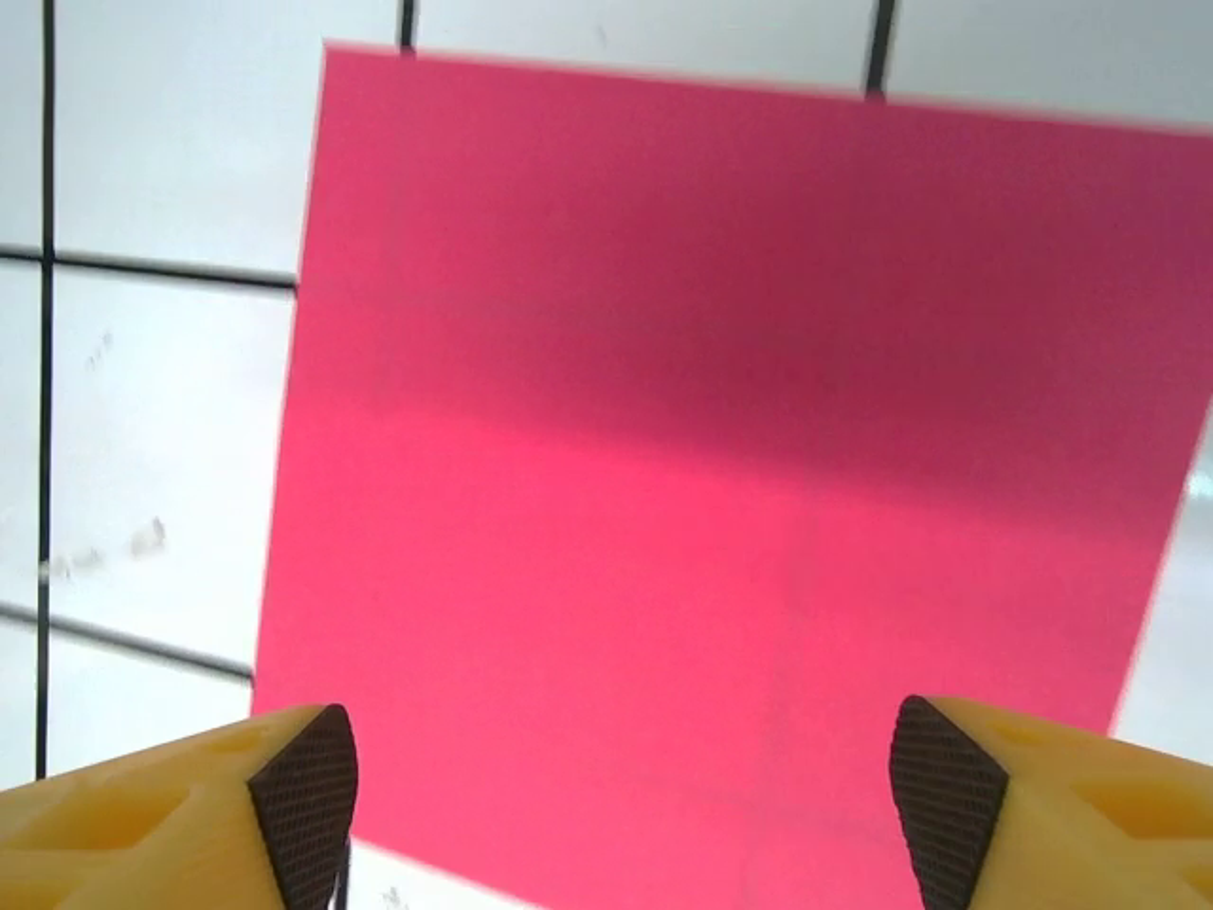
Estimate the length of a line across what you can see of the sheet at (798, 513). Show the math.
True size ≈ 19.1 cm
Edge pixels: (277, 458), (1165, 553)
Apparent size = sqrt((1165 - 277)^2 + (553 - 458)^2) = 893 px
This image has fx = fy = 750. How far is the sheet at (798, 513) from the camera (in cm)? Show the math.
Depth = focal length * true size / apparent size = 750 * 19.1 / 893 = 16.0 cm
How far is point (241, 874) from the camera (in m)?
0.07
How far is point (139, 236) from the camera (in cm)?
18.7
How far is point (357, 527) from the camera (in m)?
0.18
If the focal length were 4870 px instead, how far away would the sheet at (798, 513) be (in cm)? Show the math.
Depth = focal length * true size / apparent size = 4870 * 19.1 / 893 = 104.2 cm
